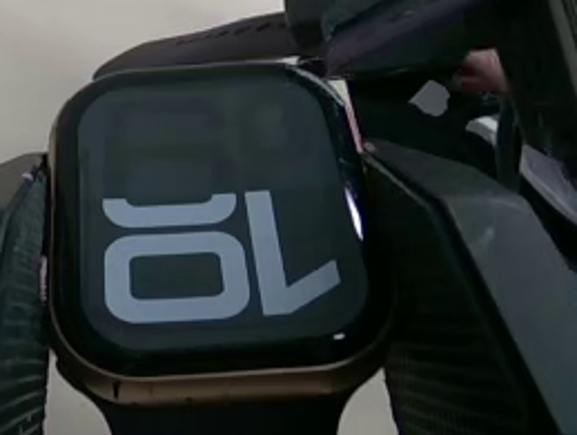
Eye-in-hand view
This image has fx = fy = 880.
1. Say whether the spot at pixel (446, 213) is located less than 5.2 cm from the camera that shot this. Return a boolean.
False
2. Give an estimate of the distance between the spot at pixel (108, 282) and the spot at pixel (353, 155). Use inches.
1.2
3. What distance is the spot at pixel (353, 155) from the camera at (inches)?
3.8
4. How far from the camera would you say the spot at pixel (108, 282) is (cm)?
8.7
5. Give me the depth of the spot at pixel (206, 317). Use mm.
85
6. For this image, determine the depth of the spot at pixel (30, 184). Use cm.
9.0
